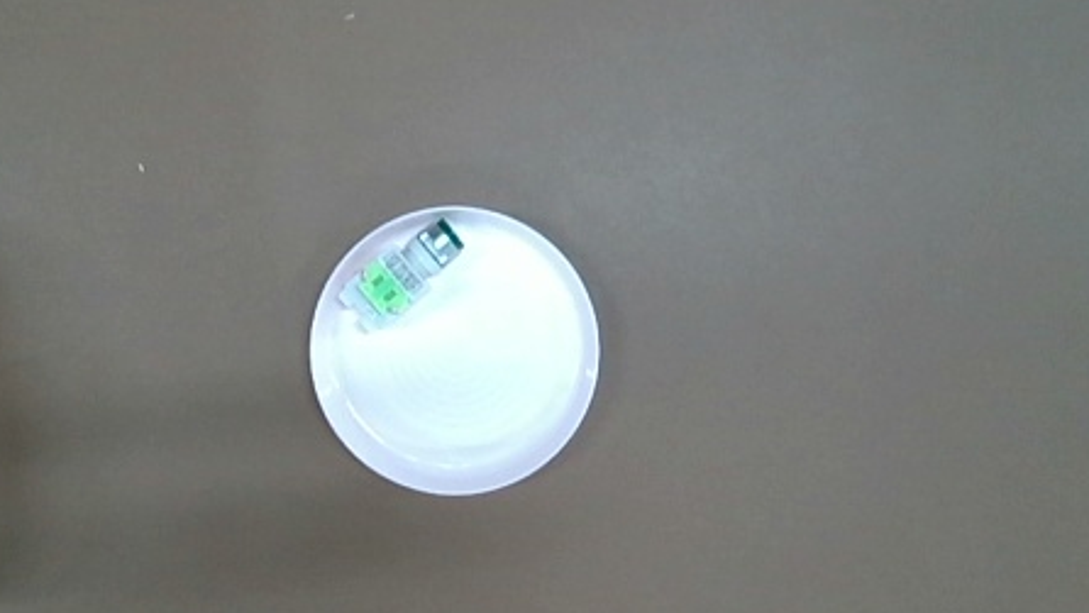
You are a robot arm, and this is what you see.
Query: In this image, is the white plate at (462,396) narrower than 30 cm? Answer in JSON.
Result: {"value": true}
